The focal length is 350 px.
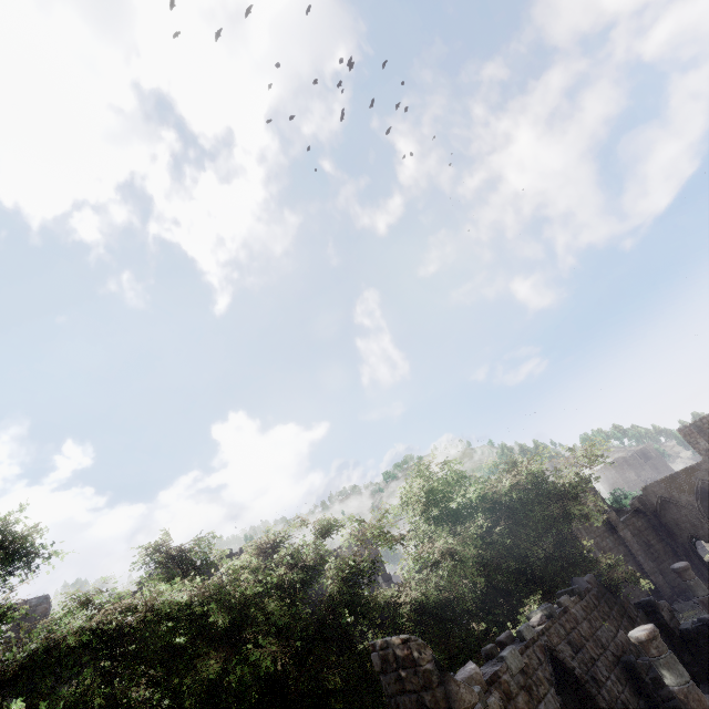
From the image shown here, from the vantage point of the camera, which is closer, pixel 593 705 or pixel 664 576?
pixel 593 705

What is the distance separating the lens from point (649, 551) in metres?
35.6

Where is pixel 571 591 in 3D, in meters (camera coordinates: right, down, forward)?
(7.49, 8.18, 12.27)

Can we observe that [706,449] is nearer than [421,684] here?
No

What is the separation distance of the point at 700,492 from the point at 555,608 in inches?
1514

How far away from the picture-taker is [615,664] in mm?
10766

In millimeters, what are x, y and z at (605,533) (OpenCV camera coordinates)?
(25393, 18106, 35875)

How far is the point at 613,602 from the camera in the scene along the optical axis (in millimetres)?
13070

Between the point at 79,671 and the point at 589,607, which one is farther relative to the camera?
the point at 589,607

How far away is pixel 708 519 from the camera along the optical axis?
3525 cm

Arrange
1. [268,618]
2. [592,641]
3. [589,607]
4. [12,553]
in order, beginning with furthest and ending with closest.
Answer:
[589,607], [592,641], [268,618], [12,553]

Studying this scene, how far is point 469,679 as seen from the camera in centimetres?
728

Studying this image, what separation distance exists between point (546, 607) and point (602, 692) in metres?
2.08

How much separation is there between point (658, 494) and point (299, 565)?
43498mm

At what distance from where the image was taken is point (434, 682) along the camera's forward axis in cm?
643

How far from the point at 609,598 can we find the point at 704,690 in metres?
4.75

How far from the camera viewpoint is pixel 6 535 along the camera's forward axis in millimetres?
7254

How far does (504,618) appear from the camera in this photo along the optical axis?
14461mm

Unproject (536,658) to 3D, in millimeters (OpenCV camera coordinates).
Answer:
(4586, 7653, 8922)

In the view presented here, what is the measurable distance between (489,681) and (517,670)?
1.15 m

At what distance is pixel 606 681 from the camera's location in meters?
9.95

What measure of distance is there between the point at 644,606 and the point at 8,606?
71.8 ft

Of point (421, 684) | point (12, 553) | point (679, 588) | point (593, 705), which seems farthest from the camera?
point (679, 588)
